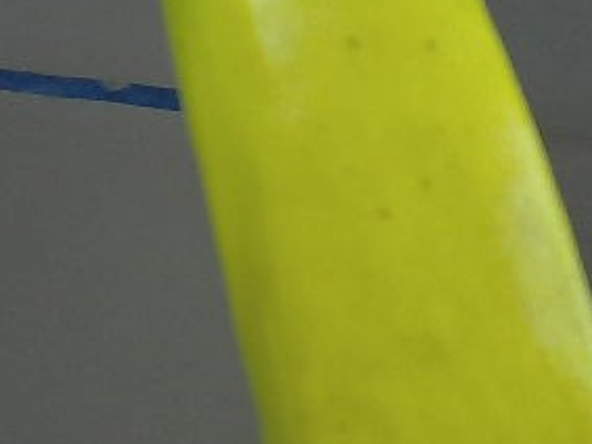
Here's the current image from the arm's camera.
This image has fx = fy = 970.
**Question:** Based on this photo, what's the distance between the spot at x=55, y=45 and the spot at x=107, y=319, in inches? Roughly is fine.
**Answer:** 5 inches

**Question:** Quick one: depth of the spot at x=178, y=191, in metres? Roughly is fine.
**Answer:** 0.46 metres

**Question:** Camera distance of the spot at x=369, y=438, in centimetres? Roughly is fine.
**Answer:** 14 centimetres

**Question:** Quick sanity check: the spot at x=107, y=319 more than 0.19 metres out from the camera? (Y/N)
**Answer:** Y

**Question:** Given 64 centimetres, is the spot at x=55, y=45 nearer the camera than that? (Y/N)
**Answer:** Y

